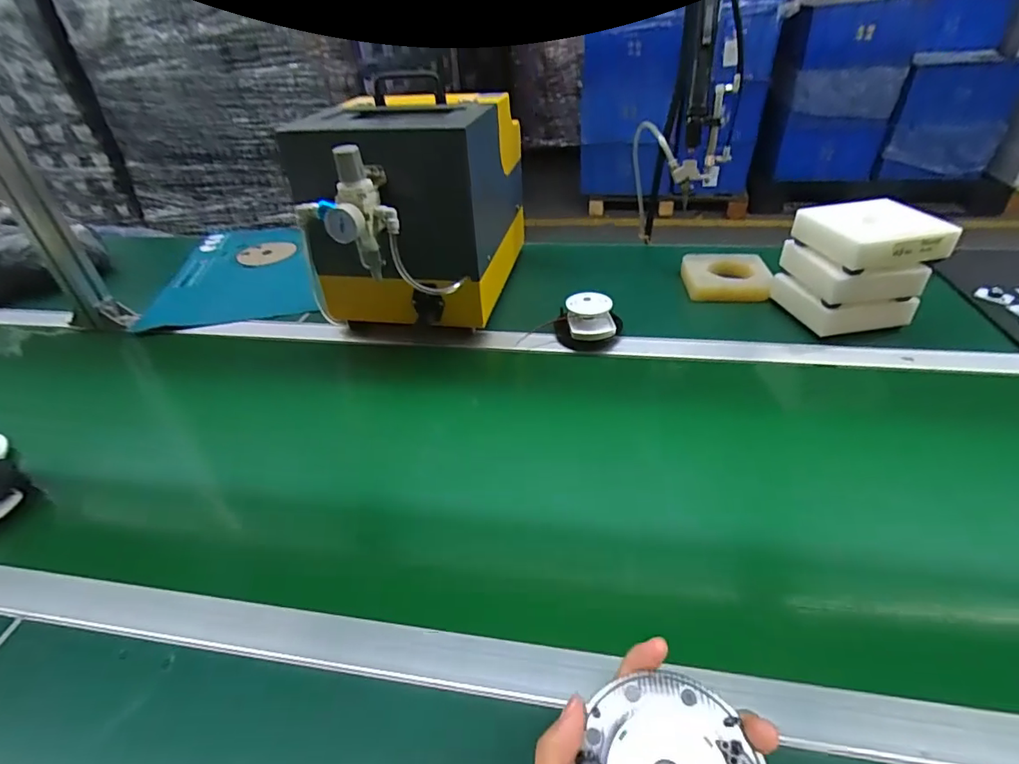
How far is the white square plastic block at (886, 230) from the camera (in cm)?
67.4
